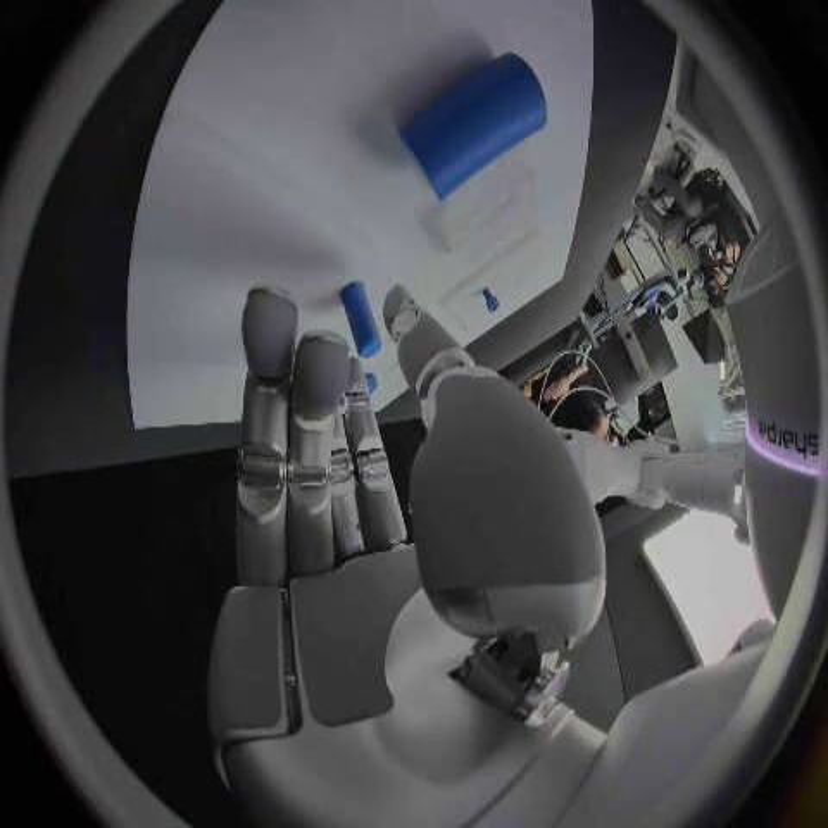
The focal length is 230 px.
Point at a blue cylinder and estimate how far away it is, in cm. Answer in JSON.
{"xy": [357, 309], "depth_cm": 13.0}
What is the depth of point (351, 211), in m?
0.099
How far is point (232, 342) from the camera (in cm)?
12.4
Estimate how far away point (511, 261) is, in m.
0.196
